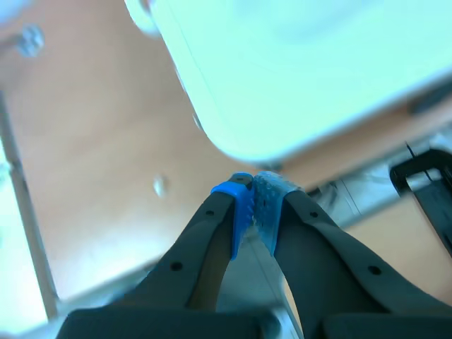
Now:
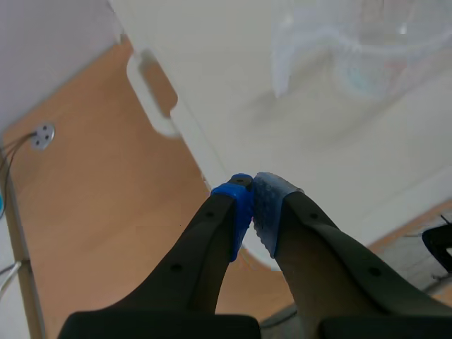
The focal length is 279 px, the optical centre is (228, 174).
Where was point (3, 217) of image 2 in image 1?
out of view
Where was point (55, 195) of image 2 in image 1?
[44, 103]
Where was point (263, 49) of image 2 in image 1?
out of view
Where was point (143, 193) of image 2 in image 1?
[130, 108]
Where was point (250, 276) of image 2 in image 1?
hidden
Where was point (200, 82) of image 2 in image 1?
out of view
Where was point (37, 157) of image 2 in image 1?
[25, 63]
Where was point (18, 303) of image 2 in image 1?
[12, 199]
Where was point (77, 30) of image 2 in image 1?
out of view
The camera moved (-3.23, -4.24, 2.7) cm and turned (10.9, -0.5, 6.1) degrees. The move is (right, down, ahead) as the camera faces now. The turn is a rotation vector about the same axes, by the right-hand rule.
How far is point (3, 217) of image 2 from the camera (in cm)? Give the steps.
Match in image 1: out of view, so can't triangulate
Estimated depth ≈ 62.1 cm
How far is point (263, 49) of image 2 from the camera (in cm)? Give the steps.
Match in image 1: out of view, so can't triangulate
Estimated depth ≈ 28.9 cm
